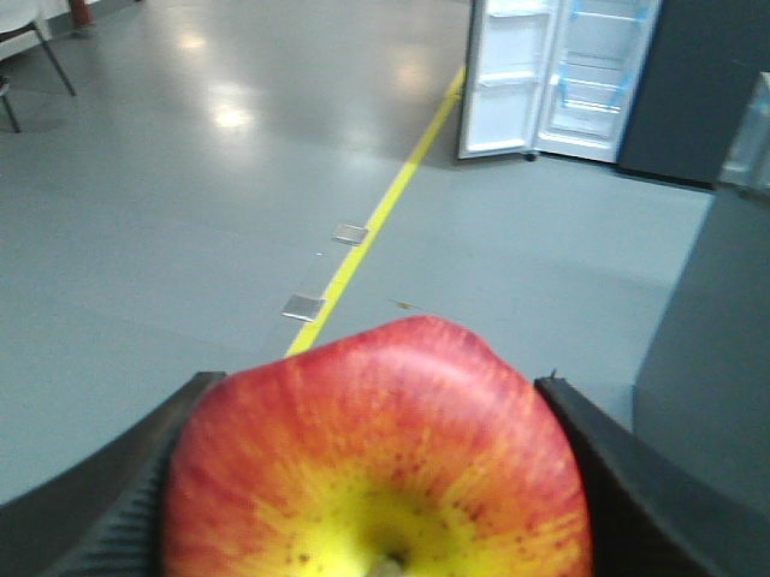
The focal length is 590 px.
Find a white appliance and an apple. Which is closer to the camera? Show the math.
White appliance: at (555, 65), depth ≈ 248.2 cm
Apple: at (389, 451), depth ≈ 8.7 cm
Comparison: 8.7 < 248.2
Closer to the camera: apple
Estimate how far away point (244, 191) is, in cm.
244.8
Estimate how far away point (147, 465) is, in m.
0.083
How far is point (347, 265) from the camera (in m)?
2.084
